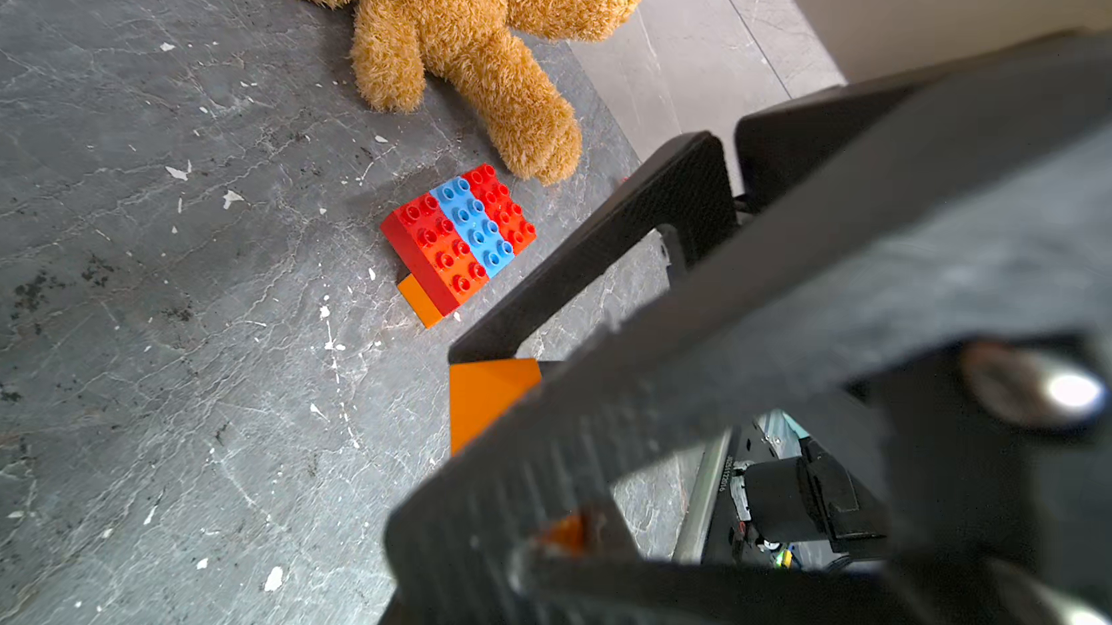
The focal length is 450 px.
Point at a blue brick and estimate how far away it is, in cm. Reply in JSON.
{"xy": [464, 209], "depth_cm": 28.9}
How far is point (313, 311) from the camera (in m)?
0.241
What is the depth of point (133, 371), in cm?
18.3
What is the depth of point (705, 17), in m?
0.609
